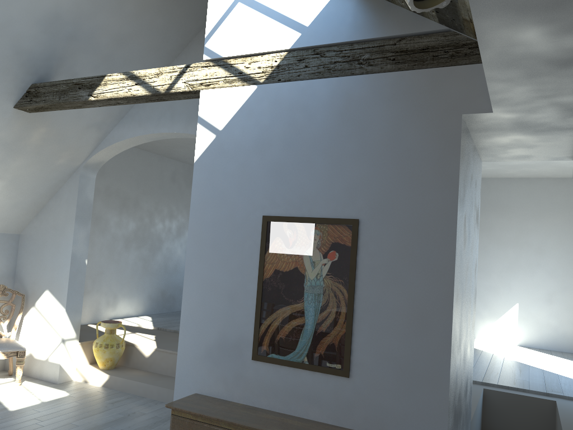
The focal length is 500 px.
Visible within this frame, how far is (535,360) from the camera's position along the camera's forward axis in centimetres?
732

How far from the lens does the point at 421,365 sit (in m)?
3.07

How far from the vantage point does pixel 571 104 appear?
9.14ft

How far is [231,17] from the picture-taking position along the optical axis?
13.0 ft

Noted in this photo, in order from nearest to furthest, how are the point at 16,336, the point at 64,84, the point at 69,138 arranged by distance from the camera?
the point at 64,84 < the point at 69,138 < the point at 16,336

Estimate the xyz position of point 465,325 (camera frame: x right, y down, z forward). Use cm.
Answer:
(134, 82, 370)

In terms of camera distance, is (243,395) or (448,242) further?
(243,395)

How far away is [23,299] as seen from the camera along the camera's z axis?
648 centimetres

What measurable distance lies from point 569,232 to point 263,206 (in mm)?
6874

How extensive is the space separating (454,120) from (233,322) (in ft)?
6.84

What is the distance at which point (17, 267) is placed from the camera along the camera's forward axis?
21.9 feet

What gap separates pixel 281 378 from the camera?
3475 millimetres

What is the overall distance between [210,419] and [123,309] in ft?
18.8

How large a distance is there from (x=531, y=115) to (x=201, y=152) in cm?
237

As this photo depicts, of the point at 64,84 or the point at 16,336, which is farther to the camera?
the point at 16,336

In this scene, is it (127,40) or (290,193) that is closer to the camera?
(290,193)

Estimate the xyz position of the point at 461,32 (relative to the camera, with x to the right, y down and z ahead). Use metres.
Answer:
(1.11, -1.16, 3.16)

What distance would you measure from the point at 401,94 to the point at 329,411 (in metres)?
2.16

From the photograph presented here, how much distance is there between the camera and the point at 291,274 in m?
3.52

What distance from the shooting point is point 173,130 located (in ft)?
18.9

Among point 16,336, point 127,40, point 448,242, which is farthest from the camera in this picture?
point 16,336

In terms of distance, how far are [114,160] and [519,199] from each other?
23.0 ft

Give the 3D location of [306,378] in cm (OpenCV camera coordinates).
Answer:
(14, 112, 339)
